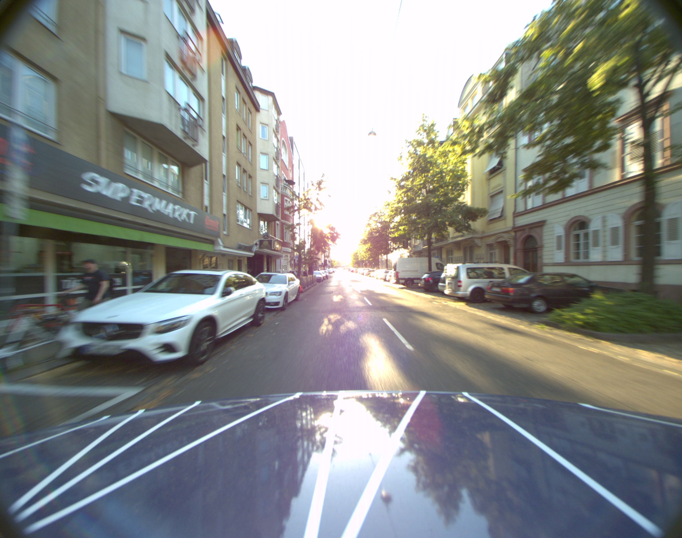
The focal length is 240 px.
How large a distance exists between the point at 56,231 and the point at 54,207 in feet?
1.73

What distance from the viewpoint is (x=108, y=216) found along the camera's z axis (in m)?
6.44

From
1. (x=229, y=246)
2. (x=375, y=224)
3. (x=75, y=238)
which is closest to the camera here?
(x=75, y=238)

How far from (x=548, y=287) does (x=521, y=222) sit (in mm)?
10317

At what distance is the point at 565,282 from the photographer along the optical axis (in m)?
8.32

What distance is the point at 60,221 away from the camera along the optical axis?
5.47 meters

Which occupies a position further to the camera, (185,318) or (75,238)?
(75,238)

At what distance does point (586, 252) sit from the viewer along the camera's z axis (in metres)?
12.3

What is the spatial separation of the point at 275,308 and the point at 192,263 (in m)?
6.35

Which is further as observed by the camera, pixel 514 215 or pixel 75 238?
pixel 514 215

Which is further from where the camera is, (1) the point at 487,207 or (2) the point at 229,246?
(1) the point at 487,207

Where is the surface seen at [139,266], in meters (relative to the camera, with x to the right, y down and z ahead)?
(-8.46, -0.22, 9.97)

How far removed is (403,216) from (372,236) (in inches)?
652

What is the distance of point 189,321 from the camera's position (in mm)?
3923

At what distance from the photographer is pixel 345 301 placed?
503 inches

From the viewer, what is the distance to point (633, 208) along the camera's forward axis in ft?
33.0

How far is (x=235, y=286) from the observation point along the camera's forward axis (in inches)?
229

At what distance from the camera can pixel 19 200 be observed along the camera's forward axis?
15.5 feet

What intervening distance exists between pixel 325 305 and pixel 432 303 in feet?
17.3

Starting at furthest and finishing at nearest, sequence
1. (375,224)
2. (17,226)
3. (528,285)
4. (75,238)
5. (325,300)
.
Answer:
(375,224), (325,300), (528,285), (75,238), (17,226)

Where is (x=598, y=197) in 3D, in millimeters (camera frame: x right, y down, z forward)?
(12191, -3510, 11415)

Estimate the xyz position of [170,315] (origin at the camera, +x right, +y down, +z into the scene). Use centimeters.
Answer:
(-283, 72, 393)

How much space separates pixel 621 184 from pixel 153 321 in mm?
17008
